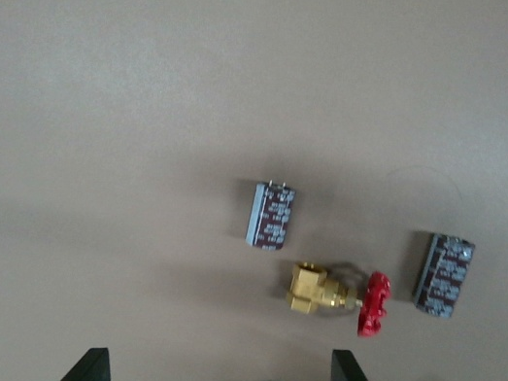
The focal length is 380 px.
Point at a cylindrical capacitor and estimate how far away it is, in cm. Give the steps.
Location: (274, 198)
Endpoints: (263, 248), (277, 184)
Apparent span = √((277 − 263)² + (248 − 184)²) = 66 px
Actual span ≈ 4.8 cm
Depth = focal length × actual span ÷ apparent span = 380 × 4.8 ÷ 66 = 27.6 cm
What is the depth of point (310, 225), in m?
0.305
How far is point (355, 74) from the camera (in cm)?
27.8
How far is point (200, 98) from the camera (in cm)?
28.1
